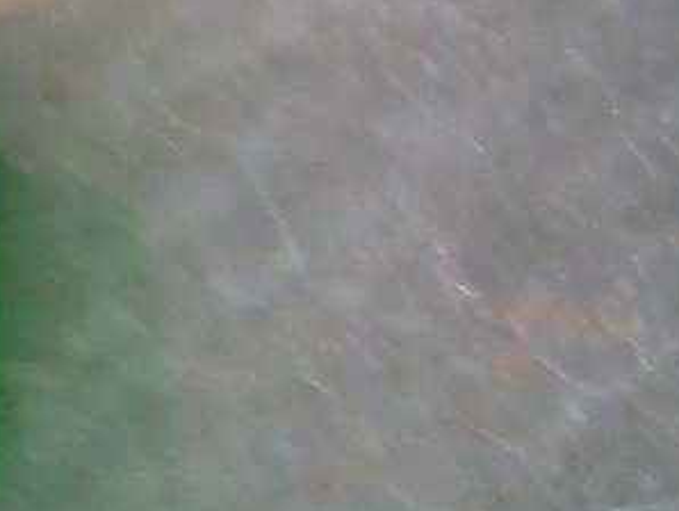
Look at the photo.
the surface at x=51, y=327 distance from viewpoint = 0.322 meters.
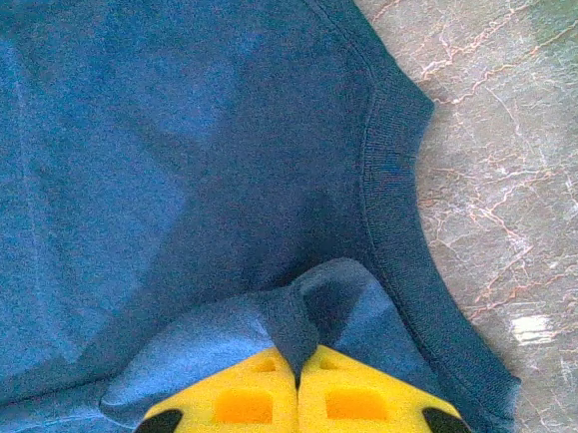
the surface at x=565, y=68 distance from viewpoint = 0.148 meters.
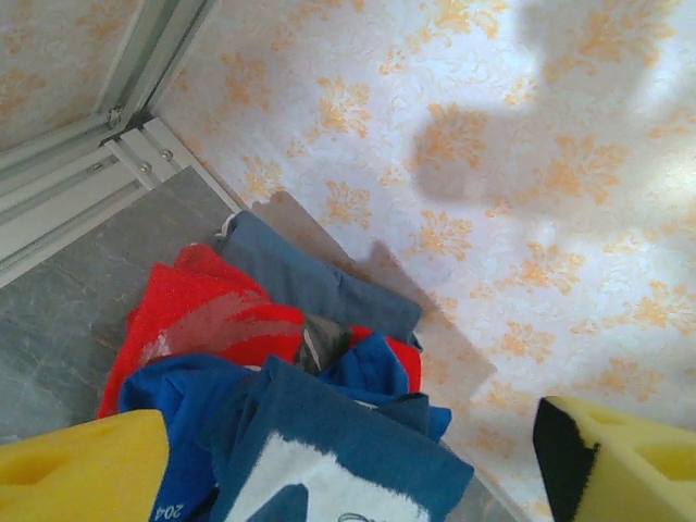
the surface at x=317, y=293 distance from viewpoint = 0.383 meters.
